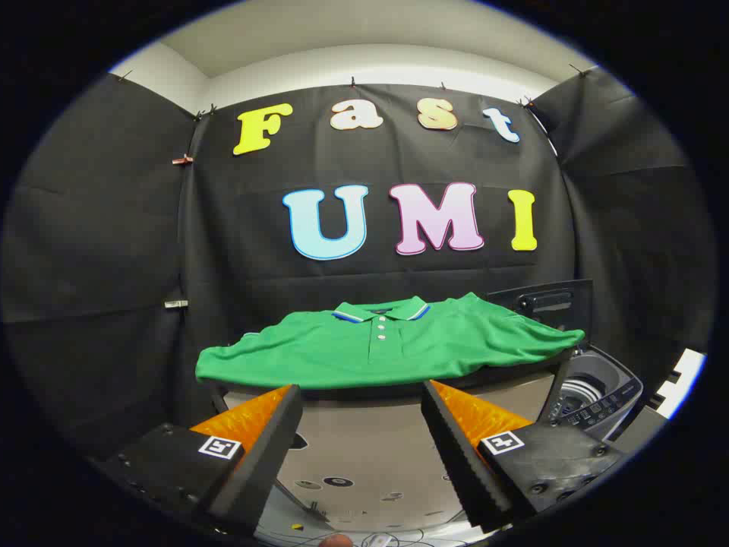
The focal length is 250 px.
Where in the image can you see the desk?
(393, 394)

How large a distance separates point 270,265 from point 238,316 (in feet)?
0.938

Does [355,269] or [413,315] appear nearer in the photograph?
[413,315]

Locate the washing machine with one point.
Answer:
(594, 395)

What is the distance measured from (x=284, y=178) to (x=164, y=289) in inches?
27.87

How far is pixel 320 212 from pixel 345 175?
0.199 metres

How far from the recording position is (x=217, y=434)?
0.067 meters

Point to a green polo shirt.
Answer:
(386,346)

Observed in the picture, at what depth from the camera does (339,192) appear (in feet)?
3.034

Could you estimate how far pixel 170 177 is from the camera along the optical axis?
74.4cm

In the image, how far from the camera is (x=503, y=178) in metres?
0.922

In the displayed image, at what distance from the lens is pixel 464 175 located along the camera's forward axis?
3.037ft

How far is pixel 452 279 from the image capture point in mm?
937

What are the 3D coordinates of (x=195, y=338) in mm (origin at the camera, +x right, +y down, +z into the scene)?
(-724, 311, 855)

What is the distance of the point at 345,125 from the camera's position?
91.4cm

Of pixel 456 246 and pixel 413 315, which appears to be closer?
pixel 413 315

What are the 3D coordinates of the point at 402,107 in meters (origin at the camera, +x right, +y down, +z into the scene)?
(0.181, -0.902, 0.913)

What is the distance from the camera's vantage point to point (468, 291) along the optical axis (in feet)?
3.073
